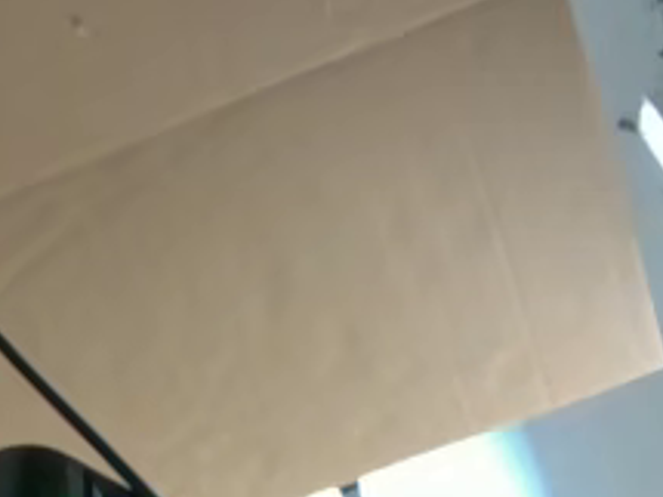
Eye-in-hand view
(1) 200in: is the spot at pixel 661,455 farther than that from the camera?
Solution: No
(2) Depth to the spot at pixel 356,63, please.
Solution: 36.6in
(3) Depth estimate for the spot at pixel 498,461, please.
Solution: 146.0in
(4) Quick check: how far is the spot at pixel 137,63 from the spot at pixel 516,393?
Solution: 19.3in
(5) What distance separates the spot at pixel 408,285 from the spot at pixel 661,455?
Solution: 121.1in
